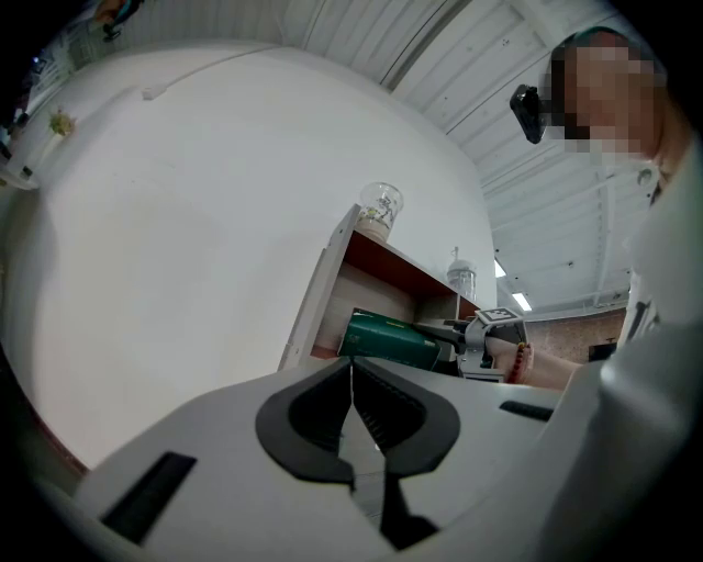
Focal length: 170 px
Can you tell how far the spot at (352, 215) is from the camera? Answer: 271 mm
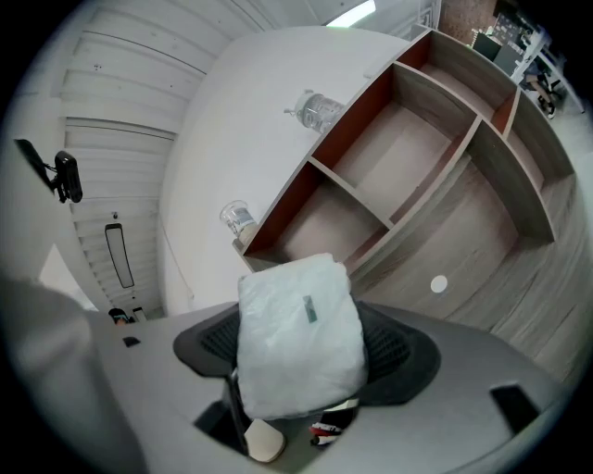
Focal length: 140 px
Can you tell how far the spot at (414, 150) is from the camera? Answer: 259 mm
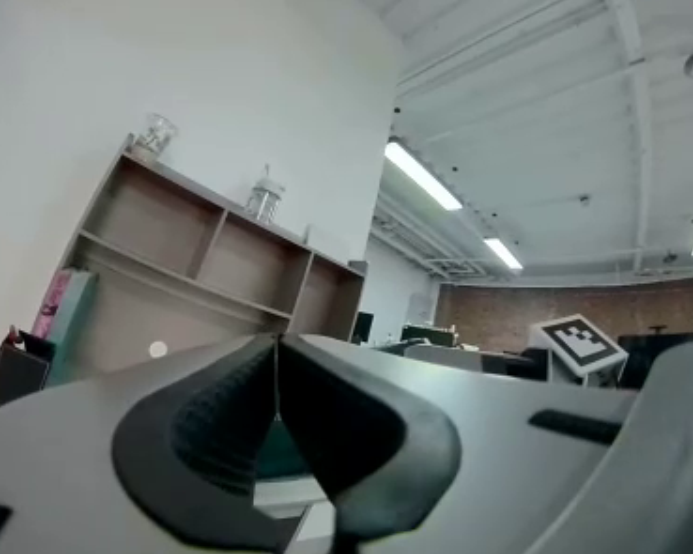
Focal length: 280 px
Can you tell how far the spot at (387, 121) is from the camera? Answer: 1364 mm
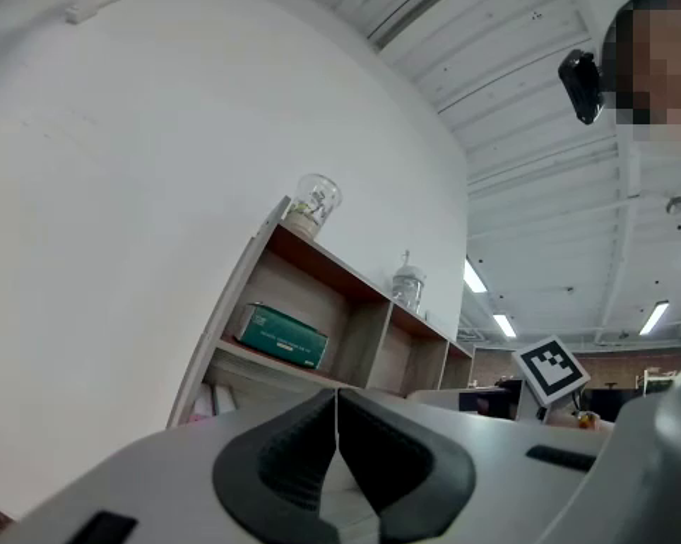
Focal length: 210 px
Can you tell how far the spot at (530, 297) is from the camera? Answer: 3010 mm
